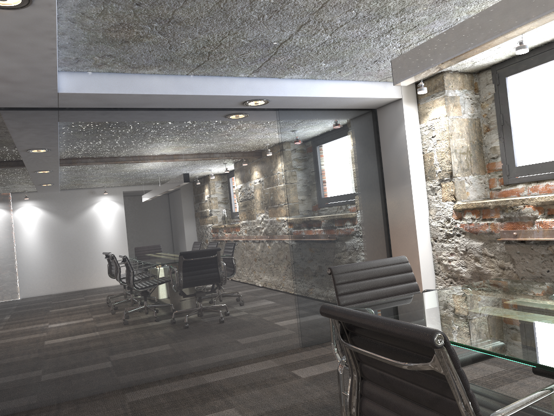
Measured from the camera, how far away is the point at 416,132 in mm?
4150

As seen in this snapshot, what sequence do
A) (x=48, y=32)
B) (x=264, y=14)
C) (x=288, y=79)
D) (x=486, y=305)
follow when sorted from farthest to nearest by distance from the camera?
(x=288, y=79) → (x=264, y=14) → (x=48, y=32) → (x=486, y=305)

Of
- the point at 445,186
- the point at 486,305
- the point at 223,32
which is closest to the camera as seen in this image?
the point at 486,305

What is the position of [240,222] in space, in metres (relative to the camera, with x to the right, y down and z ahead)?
(-0.29, 0.12, 3.87)

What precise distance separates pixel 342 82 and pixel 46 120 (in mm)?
2230

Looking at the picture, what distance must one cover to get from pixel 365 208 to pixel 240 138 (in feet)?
4.29

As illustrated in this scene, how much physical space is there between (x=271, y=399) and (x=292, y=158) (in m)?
1.96

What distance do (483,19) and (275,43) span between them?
1.49 meters

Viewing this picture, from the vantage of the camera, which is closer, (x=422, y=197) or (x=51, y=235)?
(x=51, y=235)

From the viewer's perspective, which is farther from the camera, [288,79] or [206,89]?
[288,79]

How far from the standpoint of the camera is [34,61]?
2435mm

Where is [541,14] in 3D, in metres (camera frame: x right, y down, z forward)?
(0.81, -0.59, 1.46)

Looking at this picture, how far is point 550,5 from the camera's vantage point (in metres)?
1.44

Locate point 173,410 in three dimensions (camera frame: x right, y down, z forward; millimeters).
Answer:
(-628, 1229, 2910)

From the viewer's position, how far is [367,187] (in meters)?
4.36

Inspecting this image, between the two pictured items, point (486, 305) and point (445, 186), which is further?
point (445, 186)

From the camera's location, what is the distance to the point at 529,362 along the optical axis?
112cm

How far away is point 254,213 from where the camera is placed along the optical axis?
3.92m

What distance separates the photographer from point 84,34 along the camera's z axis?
250cm

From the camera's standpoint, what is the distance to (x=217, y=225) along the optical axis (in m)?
3.79

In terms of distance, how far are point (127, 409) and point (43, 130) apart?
6.38 ft

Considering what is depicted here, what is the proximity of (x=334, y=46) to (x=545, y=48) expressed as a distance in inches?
63.8

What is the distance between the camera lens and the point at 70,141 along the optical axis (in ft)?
11.1
